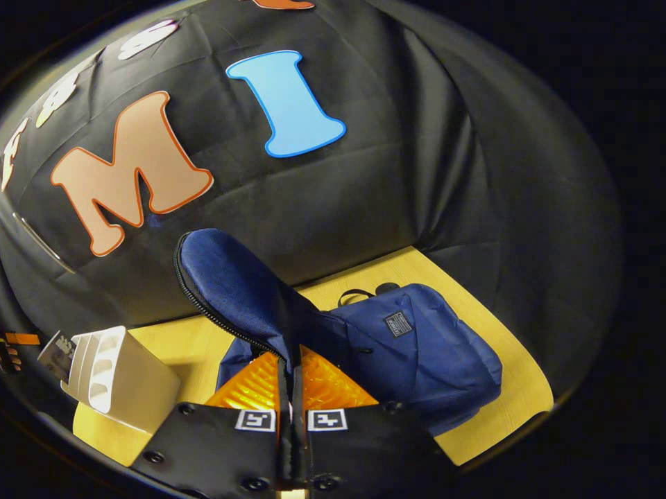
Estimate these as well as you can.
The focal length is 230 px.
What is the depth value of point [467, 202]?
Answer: 0.554 meters or so.
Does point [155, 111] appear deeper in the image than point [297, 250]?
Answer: no
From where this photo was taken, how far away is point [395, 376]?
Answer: I'd say 0.231 meters.
